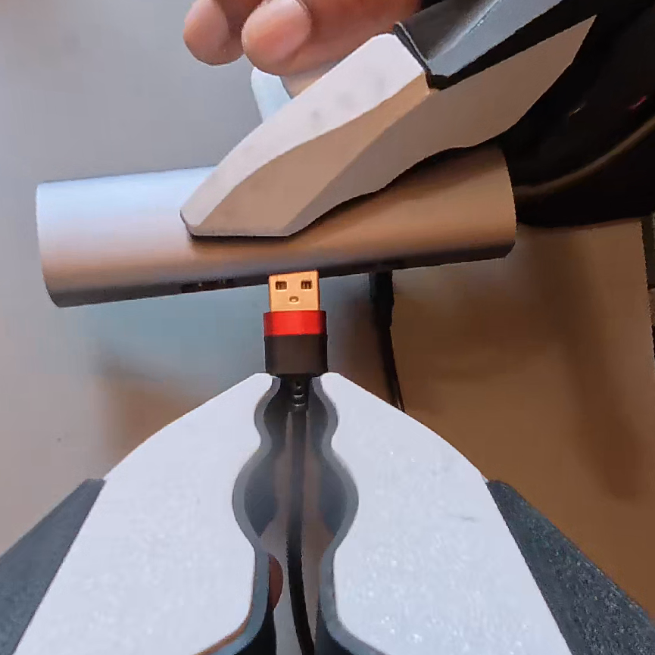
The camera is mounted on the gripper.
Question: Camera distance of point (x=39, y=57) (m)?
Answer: 0.196m

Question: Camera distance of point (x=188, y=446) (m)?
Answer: 0.099m

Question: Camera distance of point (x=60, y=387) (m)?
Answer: 0.157m

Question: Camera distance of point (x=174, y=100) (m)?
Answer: 0.216m

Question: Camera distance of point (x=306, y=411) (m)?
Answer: 0.144m

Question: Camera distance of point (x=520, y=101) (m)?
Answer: 0.149m

